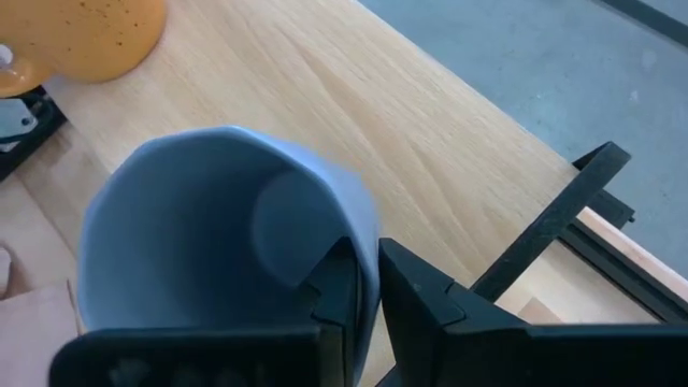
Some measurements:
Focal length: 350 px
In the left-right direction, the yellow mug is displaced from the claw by 17 centimeters left.
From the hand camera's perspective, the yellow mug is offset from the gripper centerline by 7 centimeters up.
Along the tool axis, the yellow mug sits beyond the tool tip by 13 centimeters.
